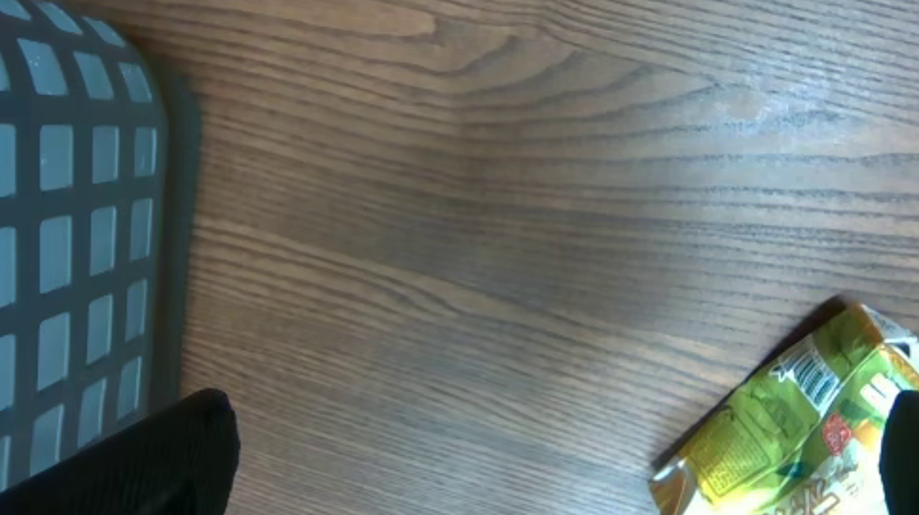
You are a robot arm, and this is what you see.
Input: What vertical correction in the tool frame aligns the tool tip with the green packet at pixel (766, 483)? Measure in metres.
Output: 0.144 m down
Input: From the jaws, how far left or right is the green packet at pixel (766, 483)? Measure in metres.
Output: 0.092 m to the right
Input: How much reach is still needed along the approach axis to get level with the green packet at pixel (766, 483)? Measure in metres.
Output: 0.109 m
